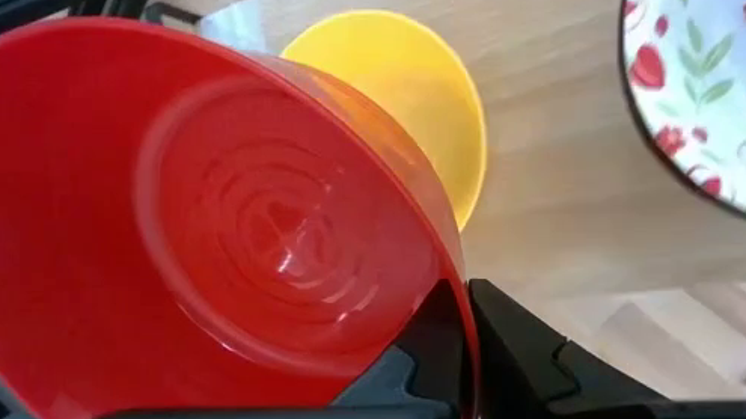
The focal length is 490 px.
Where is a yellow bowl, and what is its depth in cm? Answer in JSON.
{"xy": [366, 45], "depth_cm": 22.1}
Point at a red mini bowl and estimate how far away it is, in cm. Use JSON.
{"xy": [204, 237], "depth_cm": 14.3}
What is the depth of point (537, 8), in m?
0.226
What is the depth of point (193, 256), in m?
0.146
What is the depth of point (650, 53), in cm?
15.2
